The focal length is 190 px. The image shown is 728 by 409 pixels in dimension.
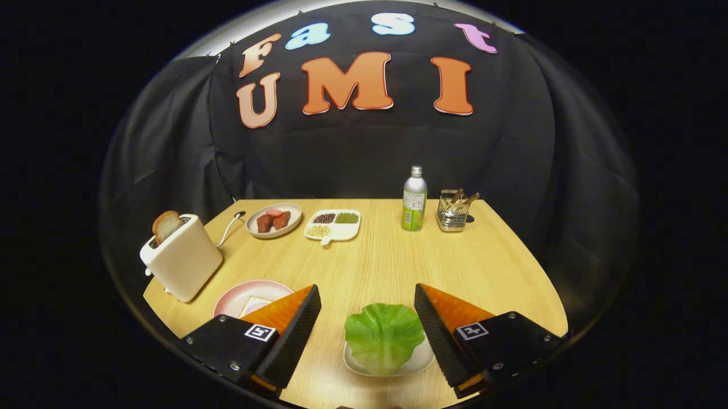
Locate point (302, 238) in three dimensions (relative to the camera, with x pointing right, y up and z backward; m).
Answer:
(-0.187, -0.087, -0.500)

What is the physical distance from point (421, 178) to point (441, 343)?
1.395 ft

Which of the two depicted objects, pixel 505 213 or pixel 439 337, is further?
pixel 505 213

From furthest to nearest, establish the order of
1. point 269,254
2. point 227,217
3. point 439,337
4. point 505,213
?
1. point 505,213
2. point 227,217
3. point 269,254
4. point 439,337

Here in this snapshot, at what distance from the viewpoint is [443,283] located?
12.87 inches

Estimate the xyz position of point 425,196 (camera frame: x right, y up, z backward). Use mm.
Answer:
(140, 45, -453)

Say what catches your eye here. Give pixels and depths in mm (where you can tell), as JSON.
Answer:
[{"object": "green lettuce leaf", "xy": [384, 336], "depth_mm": 211}, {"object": "green-labelled bottle", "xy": [414, 200], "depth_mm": 451}, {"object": "small white tray", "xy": [422, 359]}, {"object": "table", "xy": [376, 262], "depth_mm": 403}, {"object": "cream toaster", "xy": [181, 257]}, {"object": "pink plate", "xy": [242, 295], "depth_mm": 275}]

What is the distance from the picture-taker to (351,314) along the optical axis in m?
0.28

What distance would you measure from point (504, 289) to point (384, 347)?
273mm

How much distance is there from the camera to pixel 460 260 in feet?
1.24

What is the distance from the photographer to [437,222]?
532 millimetres

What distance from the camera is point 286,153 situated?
0.78m

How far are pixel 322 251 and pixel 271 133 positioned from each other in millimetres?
718

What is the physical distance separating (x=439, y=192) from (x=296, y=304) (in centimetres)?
75.7

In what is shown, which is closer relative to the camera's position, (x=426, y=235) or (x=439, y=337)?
(x=439, y=337)

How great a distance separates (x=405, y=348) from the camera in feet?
0.62

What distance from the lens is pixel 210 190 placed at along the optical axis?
83.4cm

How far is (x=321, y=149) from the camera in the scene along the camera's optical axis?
2.440ft
